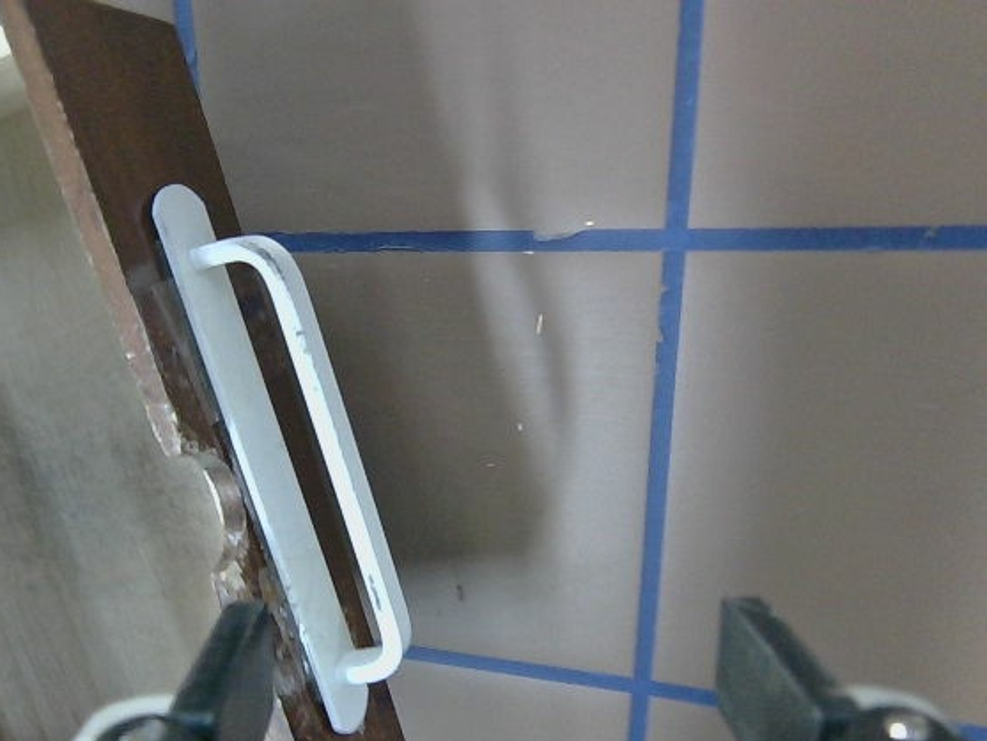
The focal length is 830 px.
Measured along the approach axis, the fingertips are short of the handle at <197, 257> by 12.3 centimeters.
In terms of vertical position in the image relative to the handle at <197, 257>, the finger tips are further down.
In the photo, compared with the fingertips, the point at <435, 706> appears lower.
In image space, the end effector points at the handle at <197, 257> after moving up.
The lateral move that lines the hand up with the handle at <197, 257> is 9.1 centimeters left.
